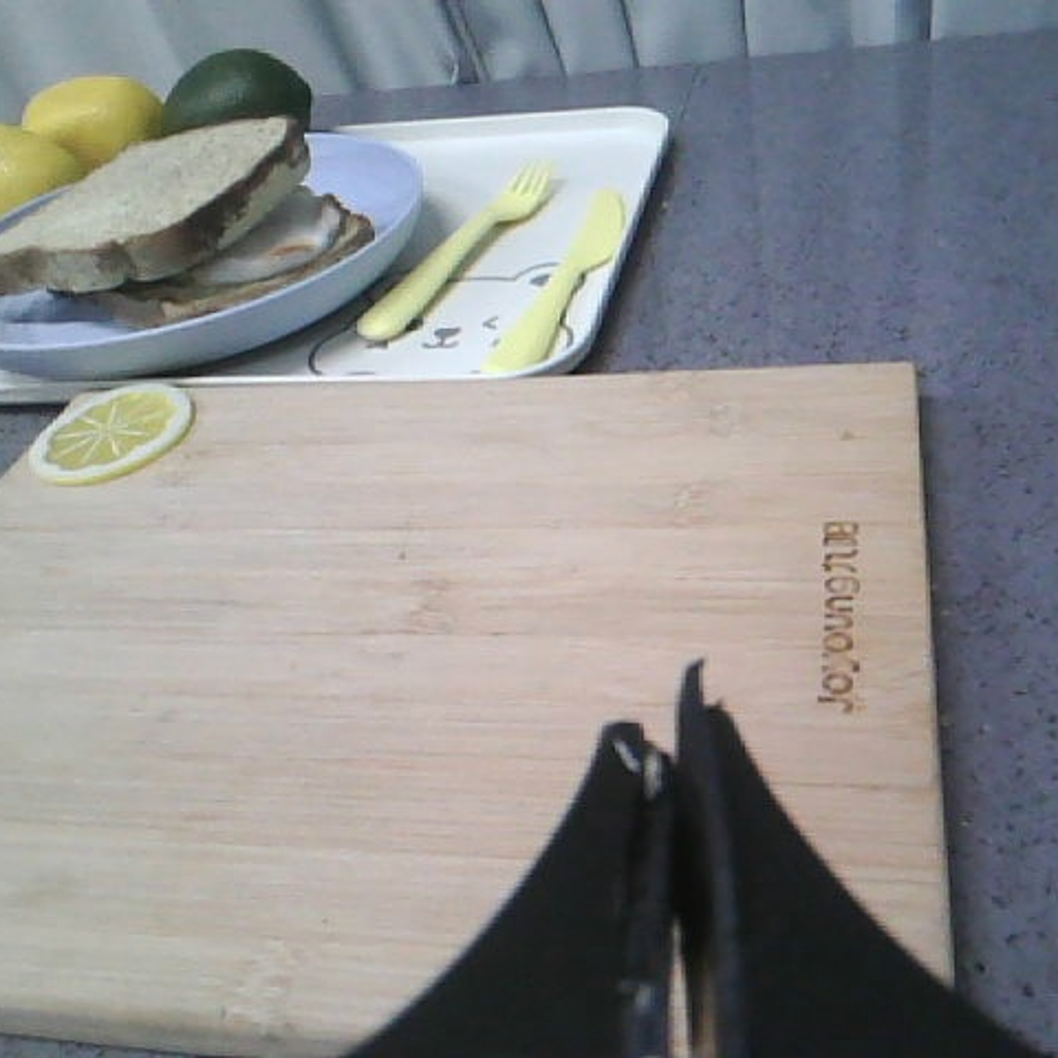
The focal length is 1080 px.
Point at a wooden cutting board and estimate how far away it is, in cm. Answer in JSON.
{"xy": [439, 598], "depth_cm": 31.6}
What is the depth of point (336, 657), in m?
0.303
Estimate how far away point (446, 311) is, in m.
0.475
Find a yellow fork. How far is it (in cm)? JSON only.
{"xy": [452, 252], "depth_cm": 49.6}
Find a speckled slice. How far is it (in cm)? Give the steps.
Position in the image: (137, 206)
Endpoints: (18, 294), (300, 125)
Span in pixels = sqrt((300 - 18)^2 + (294 - 125)^2) = 329 px
True span: about 14.3 cm
Distance = focal length * true span / span in pixels = 1080 * 14.3 / 329 = 46.9 cm
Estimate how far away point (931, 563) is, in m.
0.322
